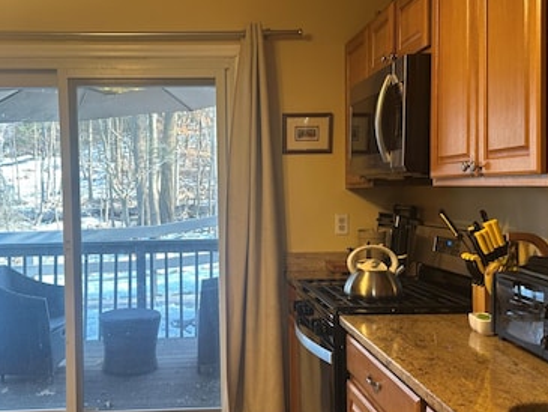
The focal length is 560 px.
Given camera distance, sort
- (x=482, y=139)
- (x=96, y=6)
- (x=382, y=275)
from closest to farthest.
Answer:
1. (x=482, y=139)
2. (x=382, y=275)
3. (x=96, y=6)

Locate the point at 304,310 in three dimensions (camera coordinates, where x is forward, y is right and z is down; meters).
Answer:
(2.53, 0.13, 0.47)

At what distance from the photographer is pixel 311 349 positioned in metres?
2.28

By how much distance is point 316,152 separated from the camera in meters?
3.15

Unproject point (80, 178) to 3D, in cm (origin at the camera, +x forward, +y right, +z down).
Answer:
(301, -107, -15)

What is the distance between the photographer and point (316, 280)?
112 inches

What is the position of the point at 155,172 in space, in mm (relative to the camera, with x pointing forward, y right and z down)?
(3111, -669, -190)

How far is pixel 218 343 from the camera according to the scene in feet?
10.5

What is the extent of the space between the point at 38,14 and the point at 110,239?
50.1 inches

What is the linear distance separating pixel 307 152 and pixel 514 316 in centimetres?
170

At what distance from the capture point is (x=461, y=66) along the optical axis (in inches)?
74.5

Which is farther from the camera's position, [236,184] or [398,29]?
[236,184]

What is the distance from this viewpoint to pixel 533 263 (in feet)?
5.35

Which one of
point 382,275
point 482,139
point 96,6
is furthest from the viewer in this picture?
point 96,6

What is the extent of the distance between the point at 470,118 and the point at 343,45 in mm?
1471

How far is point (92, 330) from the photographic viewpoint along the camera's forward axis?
10.1 feet

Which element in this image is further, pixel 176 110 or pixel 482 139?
pixel 176 110

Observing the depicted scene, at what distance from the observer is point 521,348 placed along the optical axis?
1622 mm

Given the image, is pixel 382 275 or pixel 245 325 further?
pixel 245 325

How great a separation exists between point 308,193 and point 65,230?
135 centimetres

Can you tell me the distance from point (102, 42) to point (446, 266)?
207 cm

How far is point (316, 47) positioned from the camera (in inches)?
124

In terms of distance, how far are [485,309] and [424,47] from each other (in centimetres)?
96
